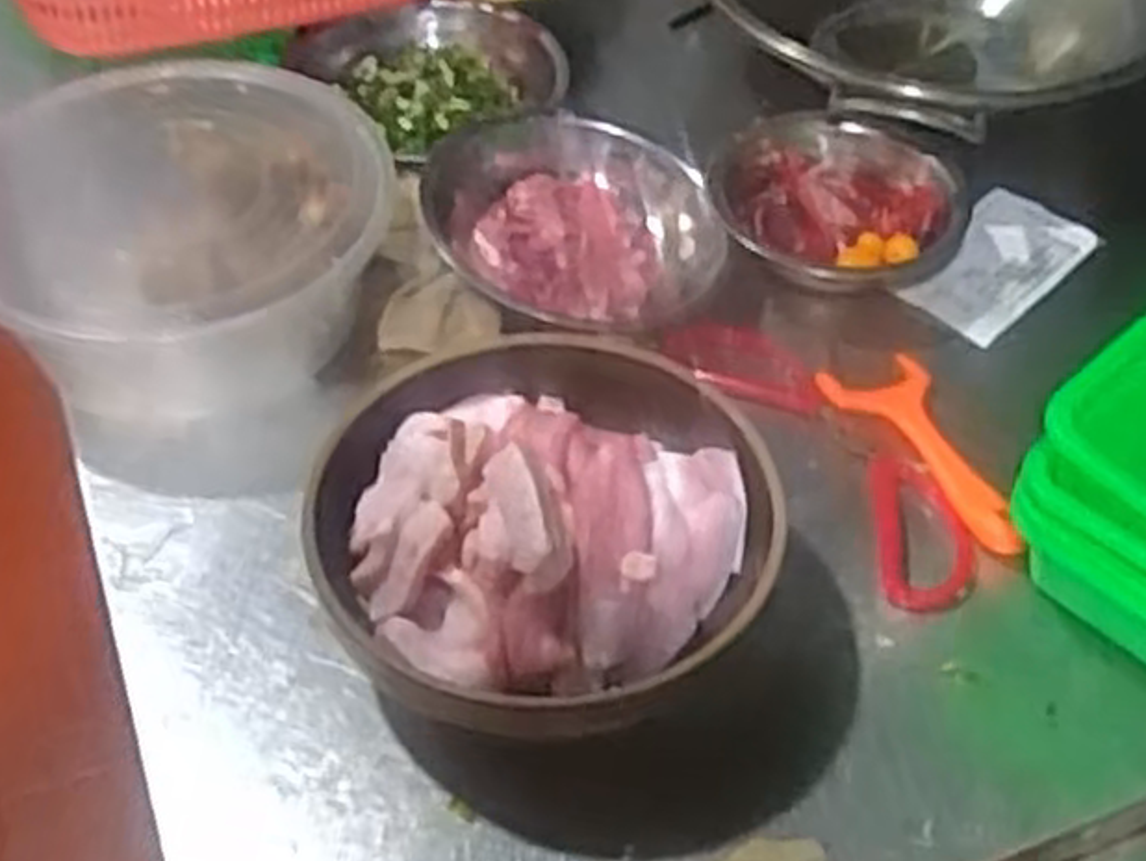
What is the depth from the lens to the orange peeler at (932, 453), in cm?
74.8
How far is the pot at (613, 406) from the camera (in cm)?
65.9
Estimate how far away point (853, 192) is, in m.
0.84
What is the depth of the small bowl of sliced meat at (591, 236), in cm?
84.7
